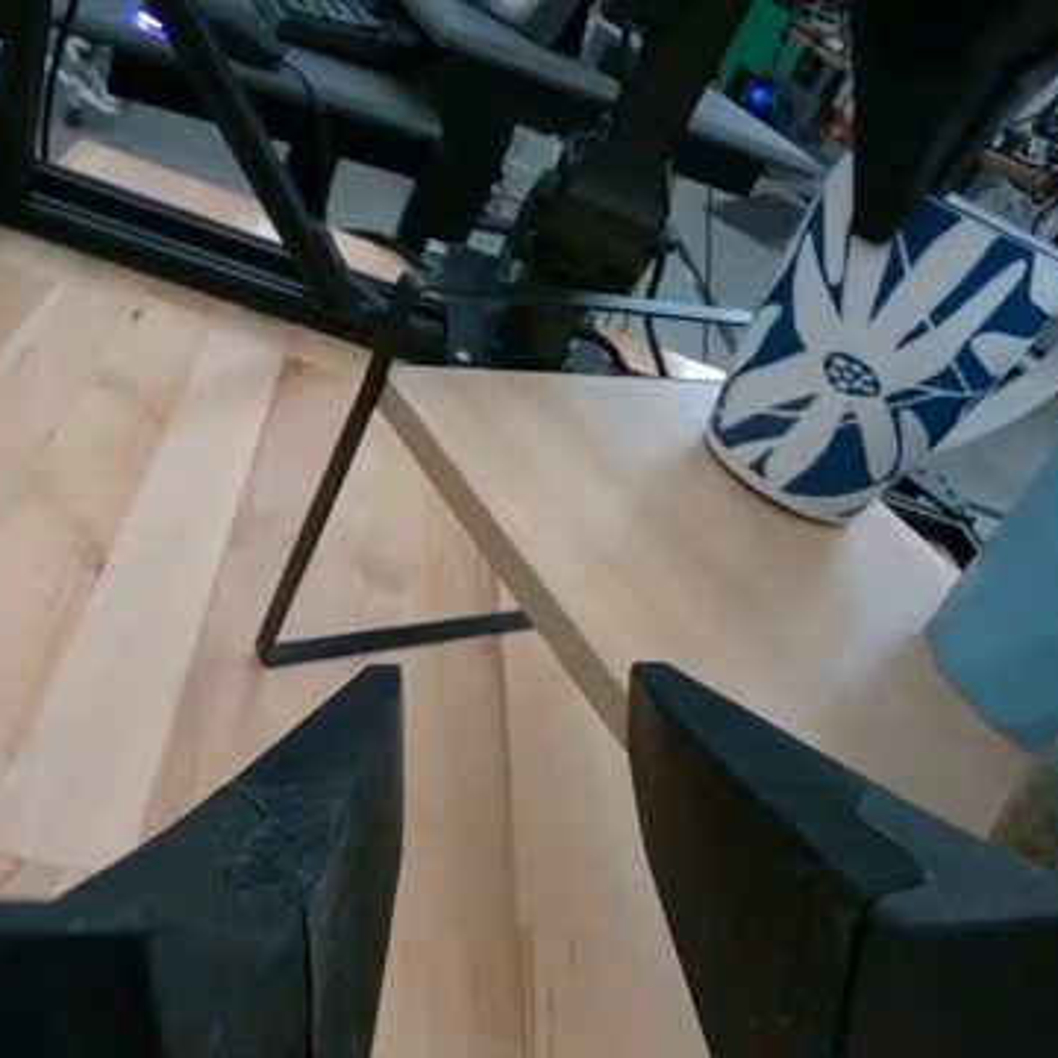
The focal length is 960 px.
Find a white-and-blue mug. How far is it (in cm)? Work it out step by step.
Location: (897, 327)
Edge pixels: (829, 519), (988, 215)
Size in pixels = √((988 − 829)² + (519 − 215)²) = 343 px
True size ≈ 10.7 cm
Depth = focal length × true size / size in pixels = 960 × 10.7 / 343 = 29.9 cm
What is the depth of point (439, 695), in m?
0.419
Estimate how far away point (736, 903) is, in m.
0.078
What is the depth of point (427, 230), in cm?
95.7
